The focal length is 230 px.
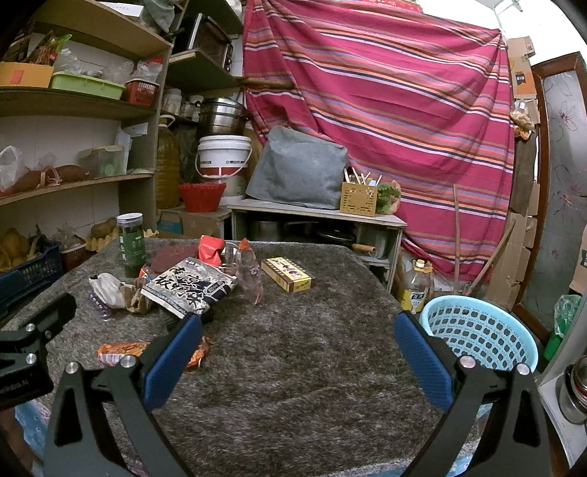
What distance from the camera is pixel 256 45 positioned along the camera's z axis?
1107 mm

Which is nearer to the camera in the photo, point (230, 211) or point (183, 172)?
point (230, 211)

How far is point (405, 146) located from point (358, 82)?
459 mm

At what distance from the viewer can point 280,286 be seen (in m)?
0.43

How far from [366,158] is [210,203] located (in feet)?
2.84

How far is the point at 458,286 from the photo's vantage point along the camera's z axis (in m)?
1.27

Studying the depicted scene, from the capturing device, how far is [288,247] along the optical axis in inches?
24.82

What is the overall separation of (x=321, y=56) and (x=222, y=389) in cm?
151.3

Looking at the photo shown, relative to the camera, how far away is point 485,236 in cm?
120.8

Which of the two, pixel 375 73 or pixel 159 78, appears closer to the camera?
pixel 159 78

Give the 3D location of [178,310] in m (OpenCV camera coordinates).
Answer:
(-0.140, 0.086, 0.249)

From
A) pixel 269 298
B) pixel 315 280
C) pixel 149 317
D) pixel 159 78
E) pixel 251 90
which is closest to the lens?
pixel 149 317

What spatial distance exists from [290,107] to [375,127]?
0.49 meters

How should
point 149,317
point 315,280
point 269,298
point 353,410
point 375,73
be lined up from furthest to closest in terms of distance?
point 375,73
point 315,280
point 269,298
point 149,317
point 353,410

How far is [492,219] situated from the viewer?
3.831 ft

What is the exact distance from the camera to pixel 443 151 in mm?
1131

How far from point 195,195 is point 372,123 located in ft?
3.31

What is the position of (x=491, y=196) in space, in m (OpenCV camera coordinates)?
(1.335, -0.292, 1.134)

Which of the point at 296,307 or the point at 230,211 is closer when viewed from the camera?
the point at 296,307

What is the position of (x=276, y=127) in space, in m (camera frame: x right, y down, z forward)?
(-0.086, -0.551, 1.065)

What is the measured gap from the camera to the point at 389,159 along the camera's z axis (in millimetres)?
1196

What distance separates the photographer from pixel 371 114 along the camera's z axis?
3.759 ft

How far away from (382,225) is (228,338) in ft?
2.58
